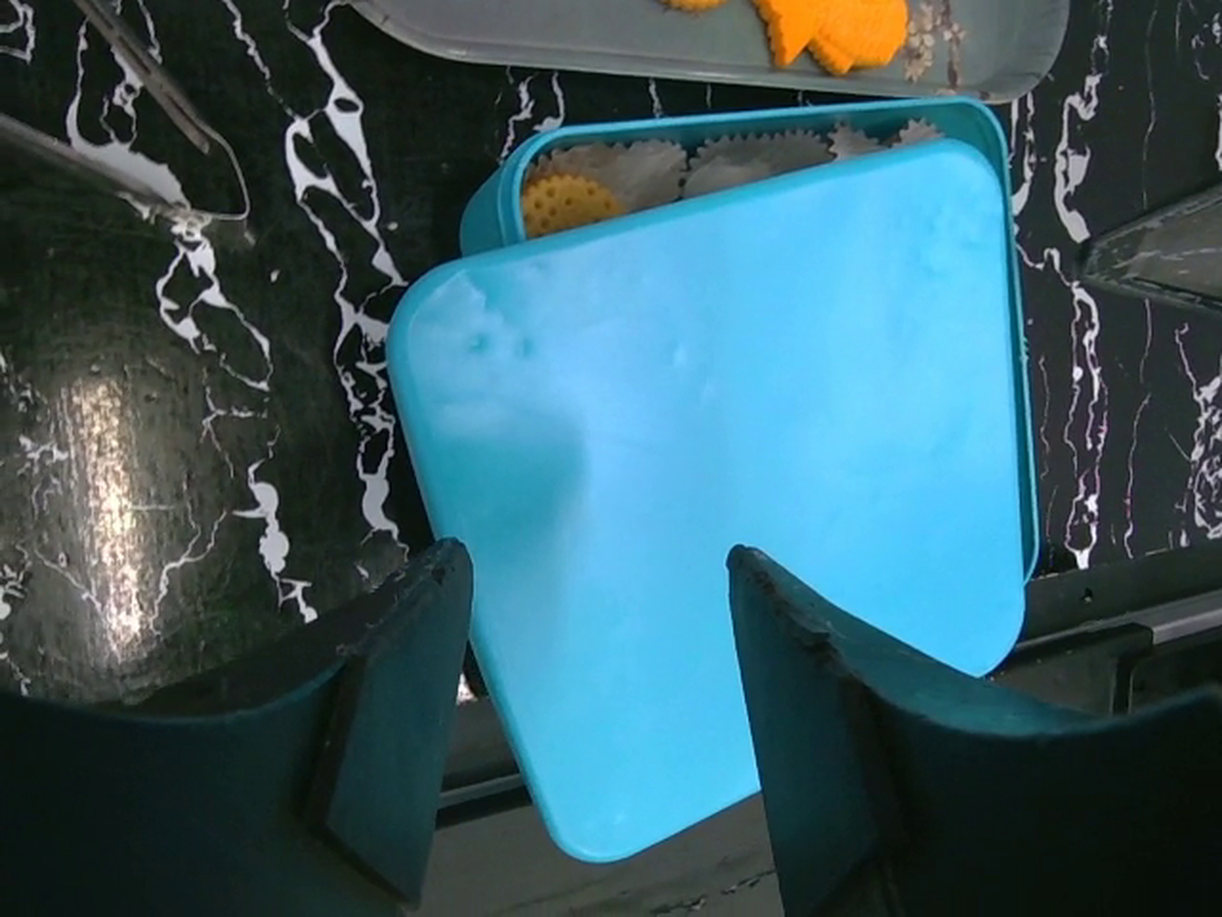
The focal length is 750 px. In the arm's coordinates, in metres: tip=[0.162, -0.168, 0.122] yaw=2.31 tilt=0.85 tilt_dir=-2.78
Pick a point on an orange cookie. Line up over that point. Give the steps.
Orange cookie: at (860, 33)
Spot straight below the gripper: (528, 520)
Offset right in the image ≈ 0.137 m
Offset up in the image ≈ 0.168 m
Image right, in the arm's axes = (cos(yaw), sin(yaw)) = (cos(2.31), sin(2.31)) = (-0.674, 0.739)
Image up, in the arm's axes = (-sin(yaw), cos(yaw)) = (-0.739, -0.674)
Move = offset right * image right + offset up * image up = 0.137 * (-0.674, 0.739) + 0.168 * (-0.739, -0.674) = (-0.216, -0.012) m
New position = tip + move = (0.162, -0.168) + (-0.216, -0.012) = (-0.054, -0.180) m
Distance to move = sqrt((-0.216)^2 + (-0.012)^2) = 0.216 m
Lined up to begin with (within 0.02 m)? 0.216 >= 0.02, so no
